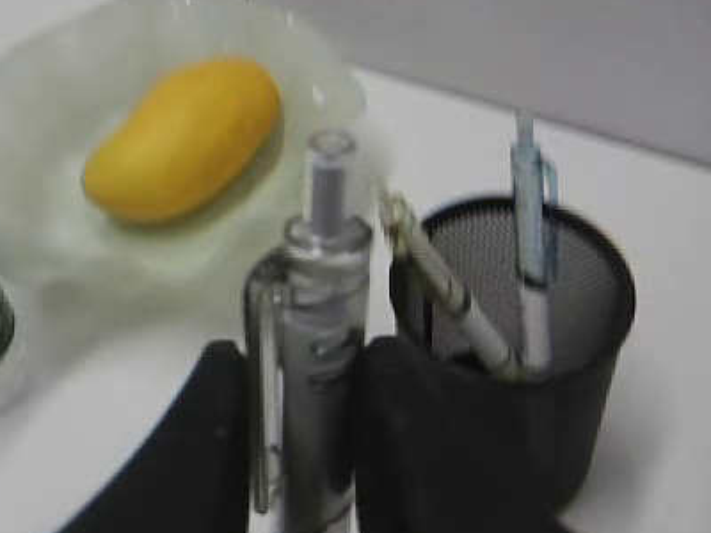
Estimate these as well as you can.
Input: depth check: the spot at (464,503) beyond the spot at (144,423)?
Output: No
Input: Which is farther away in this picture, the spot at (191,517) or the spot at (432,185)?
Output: The spot at (432,185)
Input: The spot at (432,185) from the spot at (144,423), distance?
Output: ~19 cm
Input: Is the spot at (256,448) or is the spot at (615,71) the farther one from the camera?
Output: The spot at (615,71)
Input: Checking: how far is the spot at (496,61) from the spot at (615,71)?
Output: ~7 cm
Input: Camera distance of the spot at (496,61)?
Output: ~49 cm
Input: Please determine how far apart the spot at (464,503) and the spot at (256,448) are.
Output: ~4 cm
